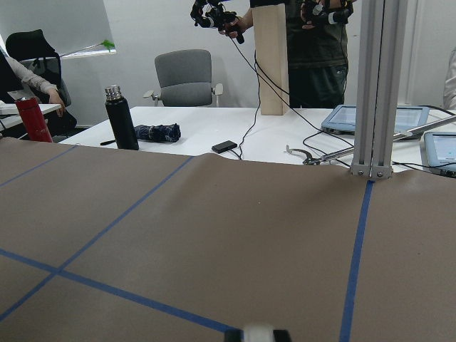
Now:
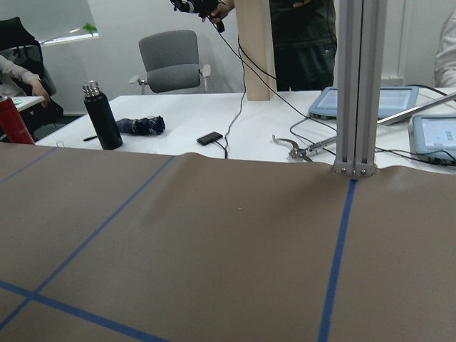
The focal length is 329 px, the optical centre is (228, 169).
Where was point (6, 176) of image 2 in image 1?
[29, 168]
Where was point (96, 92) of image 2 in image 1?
[118, 96]
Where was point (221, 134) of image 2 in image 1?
[236, 143]
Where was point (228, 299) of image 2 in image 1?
[251, 280]
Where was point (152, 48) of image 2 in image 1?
[168, 65]
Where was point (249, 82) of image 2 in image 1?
[264, 96]
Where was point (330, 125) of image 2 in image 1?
[343, 139]
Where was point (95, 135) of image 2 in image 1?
[112, 138]
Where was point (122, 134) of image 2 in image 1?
[138, 139]
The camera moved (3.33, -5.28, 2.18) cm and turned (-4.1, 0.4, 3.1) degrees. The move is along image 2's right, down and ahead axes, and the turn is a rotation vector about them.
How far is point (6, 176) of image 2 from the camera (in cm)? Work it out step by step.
In image 1: (29, 168)
Lens distortion: small
Corrected for the turn = (29, 168) rotated by (4.1, -0.4, -3.1) degrees = (25, 155)
Shift in y = 155 - 176 = -21 px
Pixels from centre = 155 - 169 = -14 px
Depth = (focal length * move down - pixels from centre * move ahead) / shift = (329 * (-5.28) - (-14) * 2.18) / (-21) = (-1737.12 - (-30.52)) / (-21) = -1706.6 / (-21) = 81.3 cm
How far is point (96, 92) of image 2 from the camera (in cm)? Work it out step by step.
In image 1: (118, 96)
Lens distortion: small
Corrected for the turn = (118, 96) rotated by (4.1, -0.4, -3.1) degrees = (109, 77)
Shift in y = 77 - 92 = -15 px
Pixels from centre = 77 - 169 = -92 px
Depth = (focal length * move down - pixels from centre * move ahead) / shift = (329 * (-5.28) - (-92) * 2.18) / (-15) = (-1737.12 - (-200.56)) / (-15) = -1536.56 / (-15) = 102.4 cm
